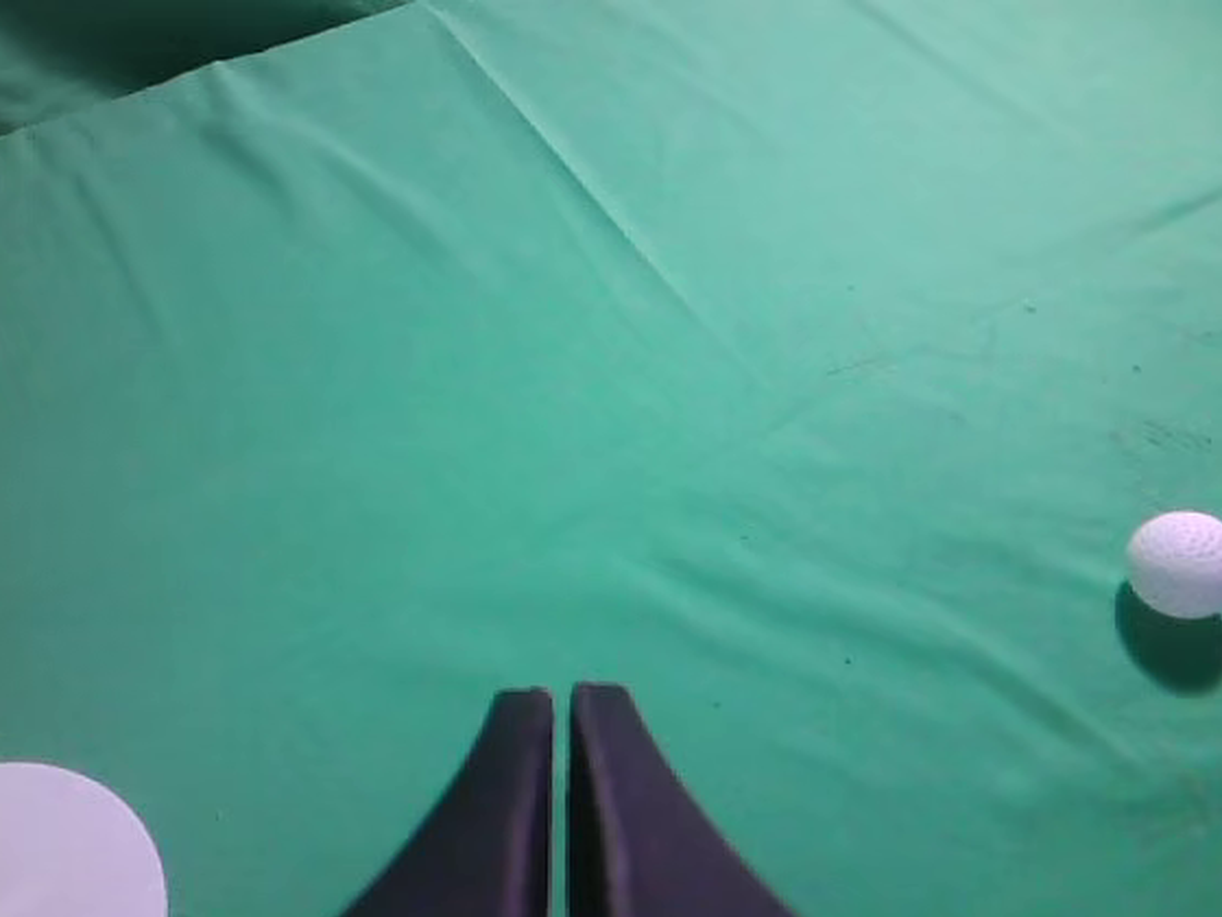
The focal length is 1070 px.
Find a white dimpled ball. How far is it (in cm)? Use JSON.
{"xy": [1185, 555], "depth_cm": 38.4}
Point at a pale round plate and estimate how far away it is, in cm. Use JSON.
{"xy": [7, 883], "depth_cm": 35.7}
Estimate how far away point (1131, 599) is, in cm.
41.9
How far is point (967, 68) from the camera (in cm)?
60.6
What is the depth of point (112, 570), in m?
0.431
